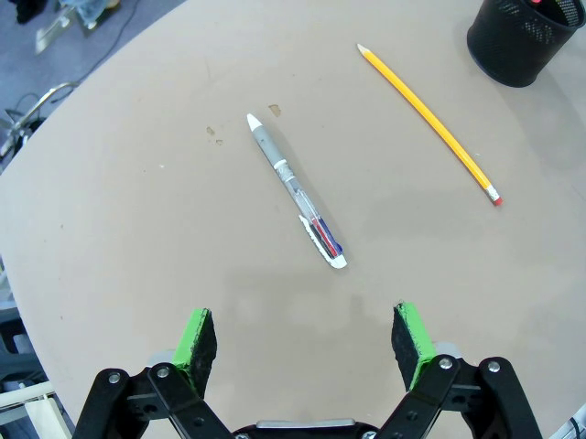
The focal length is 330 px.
the spot at (470, 382)/the spot at (365, 95) closer to camera: the spot at (470, 382)
the spot at (158, 330) observed depth: 10.3 inches
the spot at (511, 147) camera depth: 9.2 inches
depth of the spot at (254, 356): 9.7 inches
